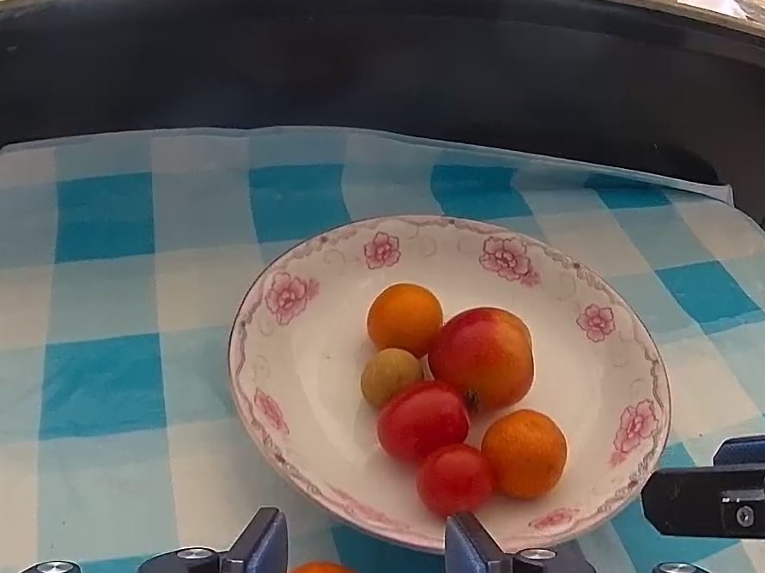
Along the camera's viewing axis, the plate is 28.3 cm out.
In camera coordinates, the tomato at 426,419 has a depth of 23.9 cm.
The width across the large red-orange fruit at 483,349 works out to 4.2 cm.
